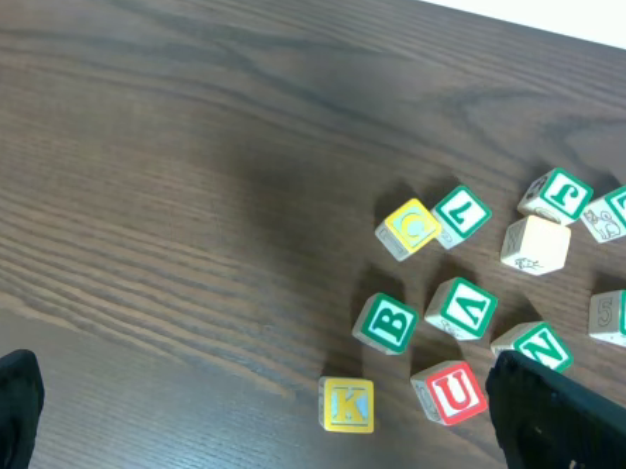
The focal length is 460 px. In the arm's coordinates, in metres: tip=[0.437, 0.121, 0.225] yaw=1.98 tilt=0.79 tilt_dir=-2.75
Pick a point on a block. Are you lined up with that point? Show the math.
Block: at (537, 238)
Where the gripper would land, going straight down: (255, 375)
Offset right in the picture ≈ 0.191 m
Offset up in the picture ≈ 0.088 m
Picture right, in the arm's axes = (cos(yaw), sin(yaw)) = (cos(1.98), sin(1.98)) = (-0.398, 0.917)
Picture up, in the arm's axes = (-sin(yaw), cos(yaw)) = (-0.917, -0.398)
Move = offset right × picture right + offset up × picture up = 0.191 × (-0.398, 0.917) + 0.088 × (-0.917, -0.398) = (-0.157, 0.140) m
New position = tip + move = (0.437, 0.121) + (-0.157, 0.140) = (0.280, 0.261) m
Distance to move = √((-0.157)² + 0.140²) = 0.210 m
Lined up (within 0.02 m)? 0.210 ≥ 0.02, so no
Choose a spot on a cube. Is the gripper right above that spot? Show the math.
Cube: at (453, 400)
Where the gripper would land, going straight down: (255, 375)
Offset right in the picture ≈ 0.121 m
Offset up in the picture ≈ -0.014 m
Picture right, in the arm's axes = (cos(yaw), sin(yaw)) = (cos(1.98), sin(1.98)) = (-0.398, 0.917)
Picture up, in the arm's axes = (-sin(yaw), cos(yaw)) = (-0.917, -0.398)
Move = offset right × picture right + offset up × picture up = 0.121 × (-0.398, 0.917) + (-0.014) × (-0.917, -0.398) = (-0.035, 0.117) m
New position = tip + move = (0.437, 0.121) + (-0.035, 0.117) = (0.402, 0.238) m
Distance to move = √((-0.035)² + 0.117²) = 0.122 m
Lined up (within 0.02 m)? 0.122 ≥ 0.02, so no
